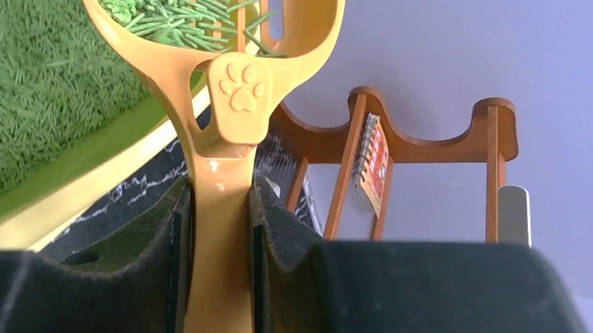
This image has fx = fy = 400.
Is the scoop leftward or rightward of the gripper?
[1] left
[2] right
[2]
